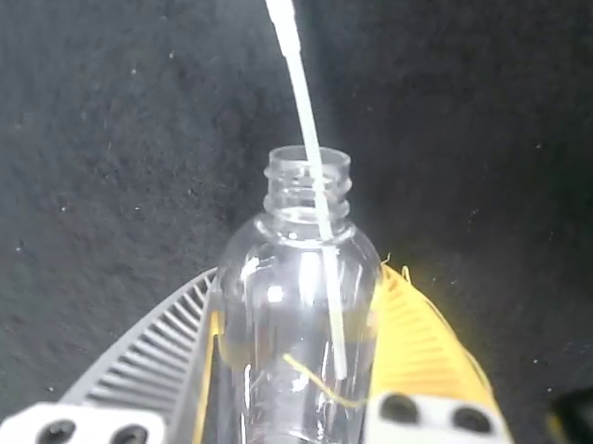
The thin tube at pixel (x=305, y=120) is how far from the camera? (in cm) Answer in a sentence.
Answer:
The distance from the camera to the thin tube at pixel (x=305, y=120) is 12.1 cm.
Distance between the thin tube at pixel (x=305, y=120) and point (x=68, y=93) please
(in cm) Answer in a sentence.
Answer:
As the crow flies, the thin tube at pixel (x=305, y=120) to point (x=68, y=93) is 7.3 cm.
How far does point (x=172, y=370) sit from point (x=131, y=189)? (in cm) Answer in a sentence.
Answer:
In the real scene, point (x=131, y=189) and point (x=172, y=370) are separated by 6.7 cm, point to point.
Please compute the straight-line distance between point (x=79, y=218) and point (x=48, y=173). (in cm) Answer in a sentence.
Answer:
As the crow flies, point (x=79, y=218) to point (x=48, y=173) is 1.7 cm.
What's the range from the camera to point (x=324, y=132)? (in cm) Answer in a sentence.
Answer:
Along the camera's viewing axis, point (x=324, y=132) is 12.1 cm out.
